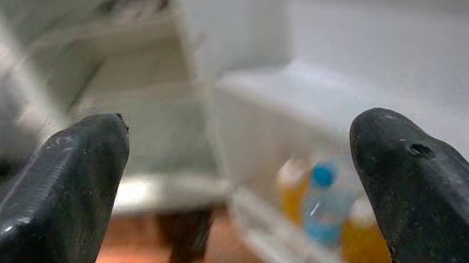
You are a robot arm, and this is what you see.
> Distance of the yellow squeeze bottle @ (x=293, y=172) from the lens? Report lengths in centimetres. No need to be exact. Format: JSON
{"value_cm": 51}
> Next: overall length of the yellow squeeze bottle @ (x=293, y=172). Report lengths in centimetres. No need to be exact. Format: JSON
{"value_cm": 9}
